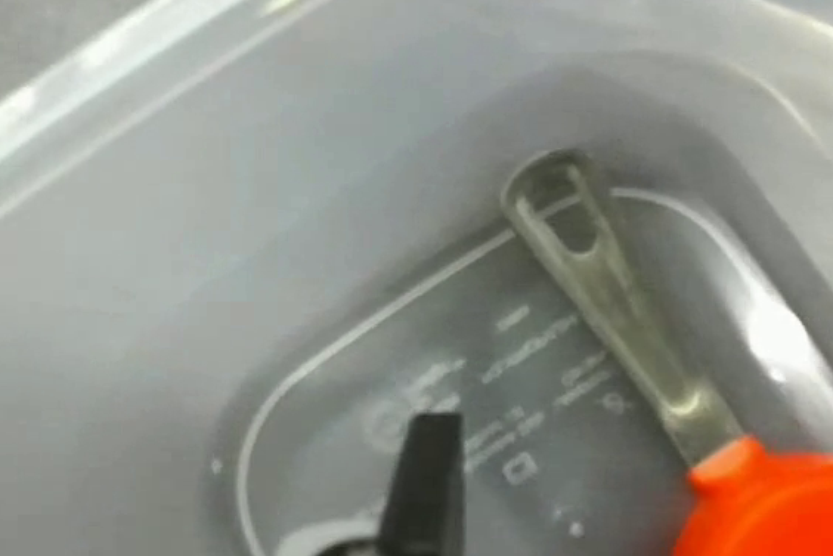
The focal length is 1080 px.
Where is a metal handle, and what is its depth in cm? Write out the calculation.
Pixel: (597, 275)
Opposite edges: (532, 161), (702, 460)
Span in the image = sqrt((702 - 532)**2 + (460 - 161)**2) = 344 px
Real span ~ 6.6 cm
Depth = focal length * real span / span in the image = 1080 * 6.6 / 344 = 20.7 cm
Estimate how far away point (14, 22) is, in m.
0.220
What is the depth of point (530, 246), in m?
0.209
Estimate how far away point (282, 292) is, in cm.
21.3
